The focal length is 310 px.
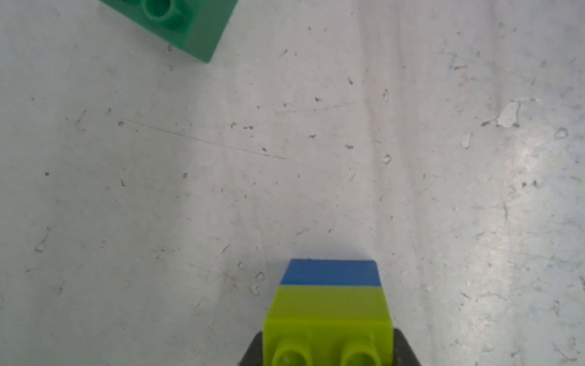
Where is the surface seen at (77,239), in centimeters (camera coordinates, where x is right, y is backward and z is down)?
(-7.4, -11.9, 1.8)

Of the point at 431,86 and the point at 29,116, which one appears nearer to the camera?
the point at 431,86

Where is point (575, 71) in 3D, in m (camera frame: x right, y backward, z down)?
(0.088, -0.088, -0.033)

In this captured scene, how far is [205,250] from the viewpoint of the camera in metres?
0.113

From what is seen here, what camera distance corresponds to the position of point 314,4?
3.78 inches

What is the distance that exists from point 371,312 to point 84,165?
103 mm

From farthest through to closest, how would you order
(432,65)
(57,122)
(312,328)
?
1. (57,122)
2. (432,65)
3. (312,328)

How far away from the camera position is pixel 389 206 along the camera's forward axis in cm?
10.2

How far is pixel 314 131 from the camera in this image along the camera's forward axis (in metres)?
0.102

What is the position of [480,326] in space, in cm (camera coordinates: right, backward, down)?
(6.4, -10.4, 4.6)

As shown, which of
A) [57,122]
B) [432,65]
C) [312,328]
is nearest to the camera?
[312,328]

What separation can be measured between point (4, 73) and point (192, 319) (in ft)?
0.327

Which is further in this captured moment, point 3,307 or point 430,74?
point 3,307

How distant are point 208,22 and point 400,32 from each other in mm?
58

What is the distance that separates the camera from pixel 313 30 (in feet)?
0.319

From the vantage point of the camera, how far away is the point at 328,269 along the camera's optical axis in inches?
3.88

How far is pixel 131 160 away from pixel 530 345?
0.482 feet

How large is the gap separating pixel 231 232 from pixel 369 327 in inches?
2.24

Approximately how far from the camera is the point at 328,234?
10.6 cm

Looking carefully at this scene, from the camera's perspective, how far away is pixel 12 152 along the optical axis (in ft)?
0.386

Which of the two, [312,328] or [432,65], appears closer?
[312,328]

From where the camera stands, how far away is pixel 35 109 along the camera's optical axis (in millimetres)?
114
